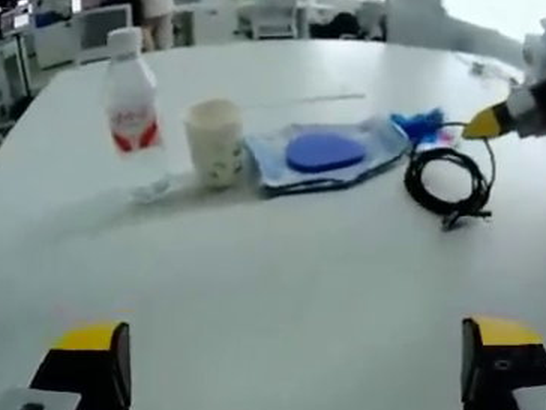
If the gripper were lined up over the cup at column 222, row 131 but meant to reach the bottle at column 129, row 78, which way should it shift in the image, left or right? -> Left.
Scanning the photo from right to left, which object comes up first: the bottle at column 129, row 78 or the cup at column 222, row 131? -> The cup.
